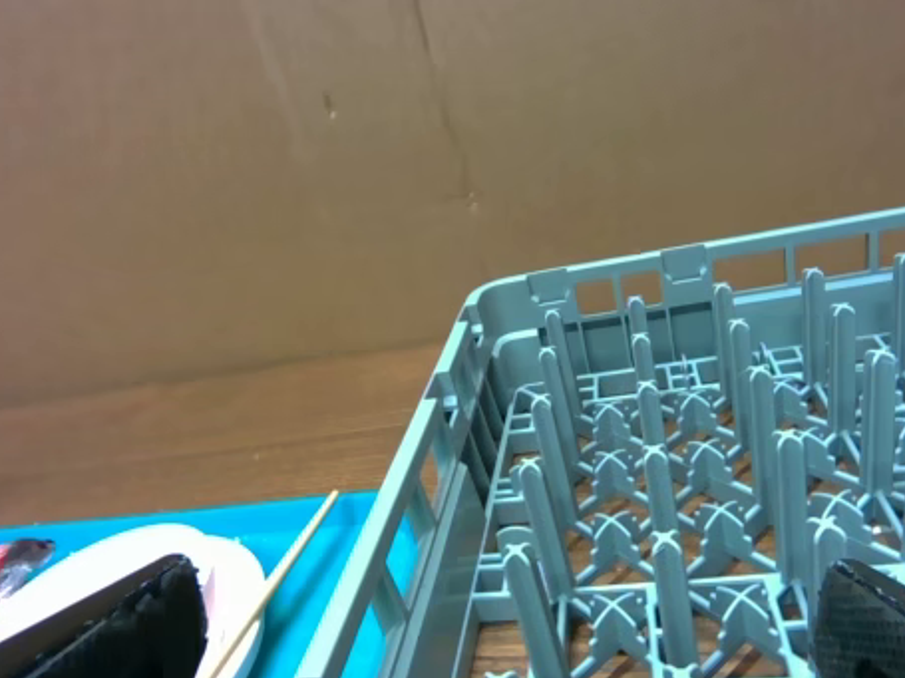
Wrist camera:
If the robot grabbed at the view's centre and missed the teal tray near (x=267, y=523), which way should the next attempt move, right or left? -> left
Would the left arm have the shorter reach to the chopstick near (x=267, y=593), if arms stood at the photo's left and right edges? -> yes
Is the teal tray near (x=267, y=523)'s pixel x-coordinate greater than half the image width? -> no
